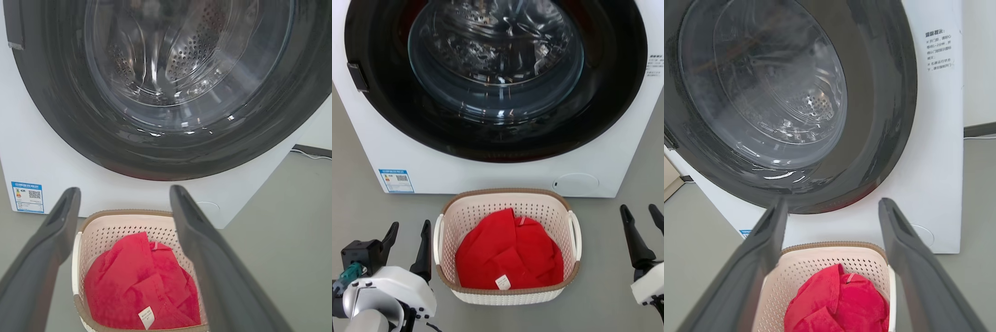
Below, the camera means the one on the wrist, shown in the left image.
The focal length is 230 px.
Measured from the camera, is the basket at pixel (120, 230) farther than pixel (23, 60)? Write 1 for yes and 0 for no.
1

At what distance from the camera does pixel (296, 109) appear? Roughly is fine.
41 centimetres.

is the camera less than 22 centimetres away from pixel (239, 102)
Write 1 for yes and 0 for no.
0

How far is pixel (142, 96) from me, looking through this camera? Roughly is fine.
42 centimetres.

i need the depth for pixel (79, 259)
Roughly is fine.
38 centimetres.

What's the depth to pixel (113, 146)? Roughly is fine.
41 centimetres.

